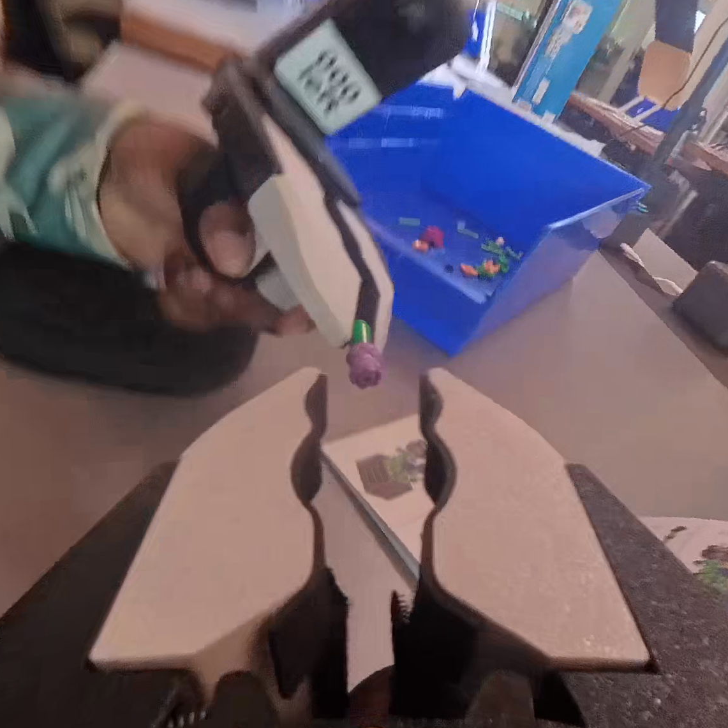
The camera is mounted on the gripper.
[request] Note to self: check how much farther the spot at (33,44) is from the camera than the spot at (565,61). (Unit: centimetres)
[reply] 14.5 centimeters
[request] depth check: the spot at (545,157) vs the spot at (229,132), which is farther
[reply] the spot at (545,157)
[request] Quick one: depth of the spot at (168,309)? (Unit: centimetres)
[reply] 23.1 centimeters
[request] Estimate the distance between the camera and the spot at (382,133). (Unit: centimetres)
[reply] 46.7 centimeters
[request] How far is the spot at (677,289) from where the picture was taken? (Unit: centimetres)
[reply] 58.4 centimeters
